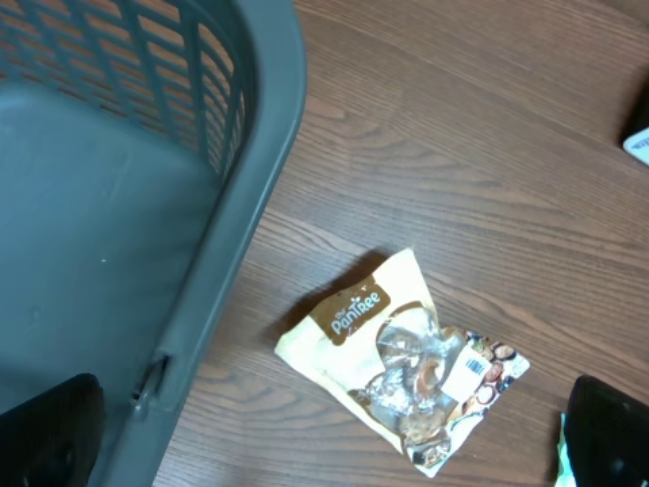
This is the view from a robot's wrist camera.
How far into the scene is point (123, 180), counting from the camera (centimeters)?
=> 40.3 cm.
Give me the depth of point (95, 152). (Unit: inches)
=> 15.8 in.
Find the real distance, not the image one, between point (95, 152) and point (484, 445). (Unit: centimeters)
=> 48.0 cm.
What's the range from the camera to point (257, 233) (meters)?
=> 0.431 m.
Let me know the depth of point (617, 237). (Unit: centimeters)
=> 49.2 cm.
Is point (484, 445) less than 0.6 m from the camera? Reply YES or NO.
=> YES.
